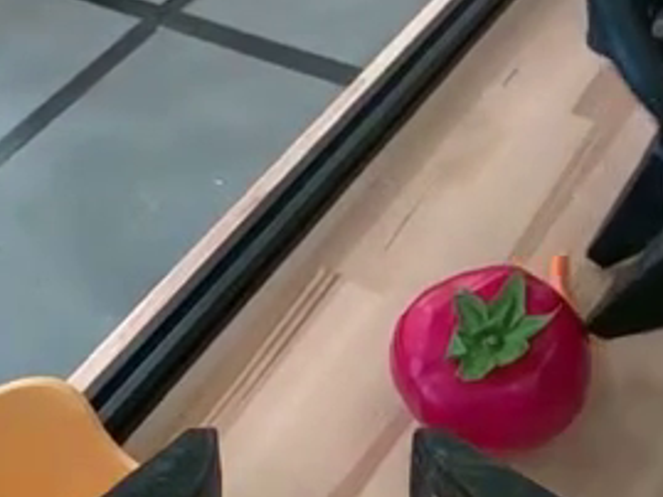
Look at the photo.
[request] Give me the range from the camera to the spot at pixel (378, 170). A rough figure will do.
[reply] 41 cm
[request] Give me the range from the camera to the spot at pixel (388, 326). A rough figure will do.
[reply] 35 cm
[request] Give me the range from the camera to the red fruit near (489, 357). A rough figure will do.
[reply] 27 cm
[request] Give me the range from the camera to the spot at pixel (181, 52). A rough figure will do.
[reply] 207 cm
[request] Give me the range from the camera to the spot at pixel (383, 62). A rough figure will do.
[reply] 45 cm
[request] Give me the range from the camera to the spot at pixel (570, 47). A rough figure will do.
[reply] 46 cm
